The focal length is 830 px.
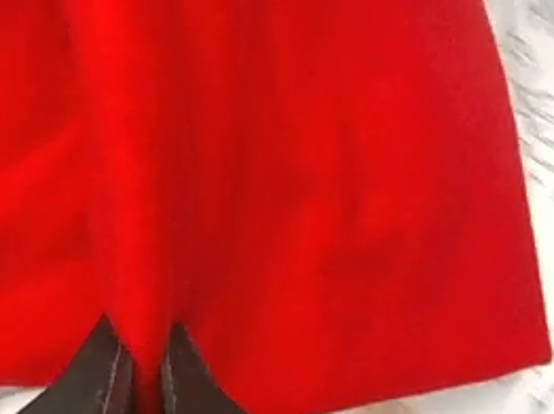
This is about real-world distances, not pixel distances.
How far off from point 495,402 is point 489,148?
0.075 meters

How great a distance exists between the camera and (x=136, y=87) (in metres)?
0.126

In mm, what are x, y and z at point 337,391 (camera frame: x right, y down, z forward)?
(15, 47, 212)

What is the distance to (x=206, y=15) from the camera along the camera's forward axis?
0.138m

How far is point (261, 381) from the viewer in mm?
204

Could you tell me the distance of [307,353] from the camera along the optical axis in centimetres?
20.5

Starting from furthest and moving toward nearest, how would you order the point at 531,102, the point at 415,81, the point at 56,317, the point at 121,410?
the point at 531,102 → the point at 56,317 → the point at 415,81 → the point at 121,410

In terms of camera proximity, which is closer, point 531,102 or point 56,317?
point 56,317

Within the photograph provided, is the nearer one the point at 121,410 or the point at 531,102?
the point at 121,410

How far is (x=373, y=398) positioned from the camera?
21.9 cm

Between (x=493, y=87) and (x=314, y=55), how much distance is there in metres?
0.050

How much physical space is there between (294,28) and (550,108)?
0.098 metres

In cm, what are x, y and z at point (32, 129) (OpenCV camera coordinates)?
(-7.3, -2.3, 24.2)

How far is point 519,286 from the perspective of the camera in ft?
0.749

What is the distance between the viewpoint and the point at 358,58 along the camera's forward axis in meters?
0.206

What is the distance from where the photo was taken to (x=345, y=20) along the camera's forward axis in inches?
8.13

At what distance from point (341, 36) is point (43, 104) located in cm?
9.4

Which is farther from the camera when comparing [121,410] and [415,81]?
[415,81]

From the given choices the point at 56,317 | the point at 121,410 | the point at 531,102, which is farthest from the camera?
the point at 531,102

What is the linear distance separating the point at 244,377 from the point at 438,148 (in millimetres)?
73

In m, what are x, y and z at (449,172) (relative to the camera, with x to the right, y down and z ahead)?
(0.041, -0.008, 0.211)

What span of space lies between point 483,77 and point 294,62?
5.1cm

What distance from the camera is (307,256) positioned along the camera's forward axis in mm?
199
